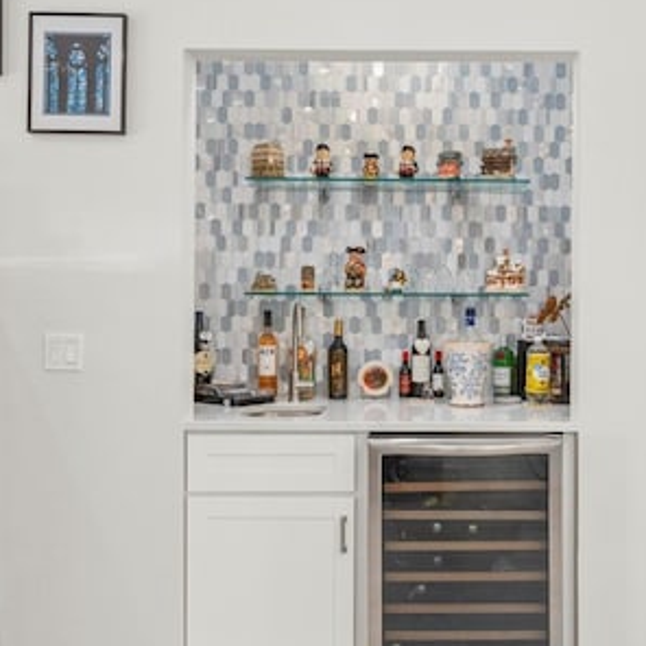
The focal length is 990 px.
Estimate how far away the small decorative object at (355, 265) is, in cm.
351.8
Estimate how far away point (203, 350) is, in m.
3.42
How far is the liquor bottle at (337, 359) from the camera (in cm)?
351.2
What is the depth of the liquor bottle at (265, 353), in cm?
344.3
